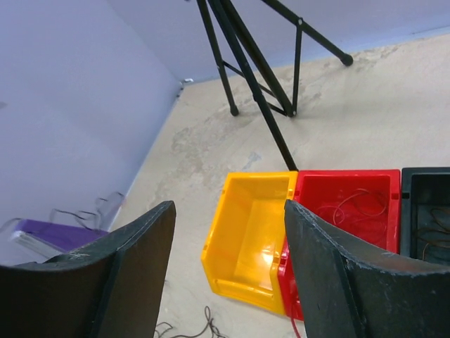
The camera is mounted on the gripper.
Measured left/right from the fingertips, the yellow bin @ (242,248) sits 21 millimeters to the right.
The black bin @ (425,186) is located 264 millimeters from the end effector's fingertips.
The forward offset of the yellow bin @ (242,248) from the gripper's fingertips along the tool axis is 114 millimeters.
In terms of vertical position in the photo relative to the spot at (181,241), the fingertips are further up.
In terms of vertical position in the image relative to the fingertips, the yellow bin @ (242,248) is further down.
